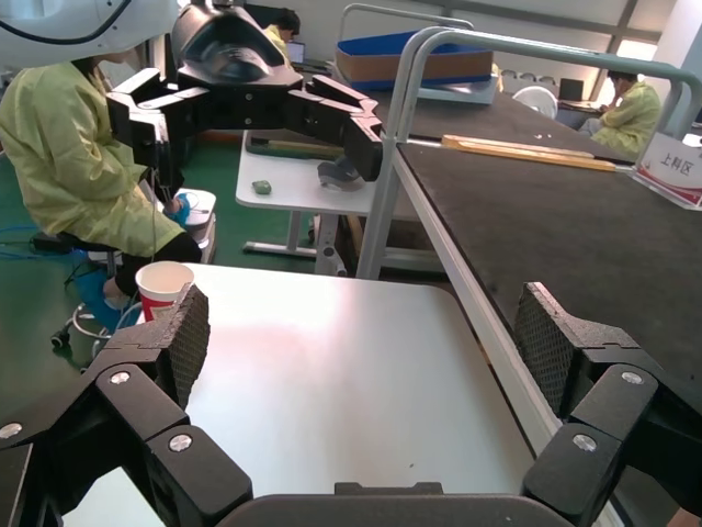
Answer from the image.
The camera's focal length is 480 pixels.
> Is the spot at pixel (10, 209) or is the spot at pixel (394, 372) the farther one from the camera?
Farther: the spot at pixel (10, 209)
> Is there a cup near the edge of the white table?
Yes, there is a cup at the left edge of the white table.
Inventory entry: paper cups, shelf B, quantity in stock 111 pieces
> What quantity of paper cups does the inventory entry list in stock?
The entry lists 111 pieces in stock.
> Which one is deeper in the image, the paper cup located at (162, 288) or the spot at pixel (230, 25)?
The paper cup located at (162, 288) is more distant.
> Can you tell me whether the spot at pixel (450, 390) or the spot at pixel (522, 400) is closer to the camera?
Looks like the spot at pixel (522, 400).
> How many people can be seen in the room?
Three people
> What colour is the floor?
The floor is green.
